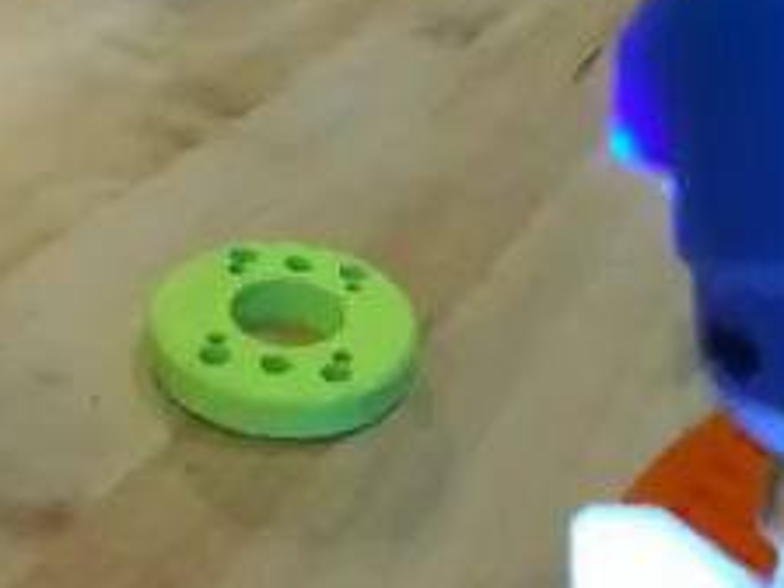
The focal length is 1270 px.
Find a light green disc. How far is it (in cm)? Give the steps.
Pixel: (285, 330)
Edges: (147, 318), (413, 362)
Span in the image = √((413 - 147)² + (362 - 318)²) = 270 px
Physical span ≈ 8.7 cm
Depth = focal length × physical span / span in the image = 1270 × 8.7 / 270 = 40.9 cm
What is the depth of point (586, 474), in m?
0.42
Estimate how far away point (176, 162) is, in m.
0.53
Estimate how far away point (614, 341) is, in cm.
48.5
